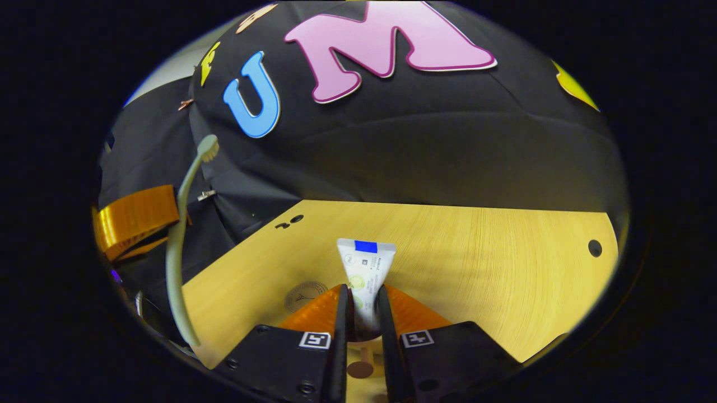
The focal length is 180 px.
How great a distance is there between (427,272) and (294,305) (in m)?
0.233

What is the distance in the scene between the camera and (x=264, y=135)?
0.487 meters

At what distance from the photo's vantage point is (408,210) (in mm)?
440

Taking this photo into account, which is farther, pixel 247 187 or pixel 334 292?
pixel 247 187

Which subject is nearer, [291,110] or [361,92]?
[361,92]

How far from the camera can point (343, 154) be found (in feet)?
1.413

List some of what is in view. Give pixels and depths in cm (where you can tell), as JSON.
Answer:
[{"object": "desktop", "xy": [476, 268], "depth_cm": 21.3}, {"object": "white toothpaste tube", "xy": [365, 263], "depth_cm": 13.0}, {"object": "toothbrush", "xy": [176, 240]}, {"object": "round brown coaster", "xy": [305, 295], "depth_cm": 27.3}]

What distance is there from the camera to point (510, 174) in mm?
249

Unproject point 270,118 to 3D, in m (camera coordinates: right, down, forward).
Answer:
(-0.258, -0.291, 0.422)

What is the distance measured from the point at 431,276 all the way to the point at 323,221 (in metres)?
0.373

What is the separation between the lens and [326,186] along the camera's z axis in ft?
1.908

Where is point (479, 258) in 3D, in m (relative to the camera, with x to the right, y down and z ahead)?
(0.193, 0.094, 0.228)

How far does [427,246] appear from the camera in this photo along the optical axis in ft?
0.997

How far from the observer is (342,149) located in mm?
417

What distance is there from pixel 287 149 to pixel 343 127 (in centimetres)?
23.5

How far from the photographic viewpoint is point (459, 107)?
0.218 metres

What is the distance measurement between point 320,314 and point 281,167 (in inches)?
24.25

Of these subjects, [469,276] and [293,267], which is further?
[293,267]
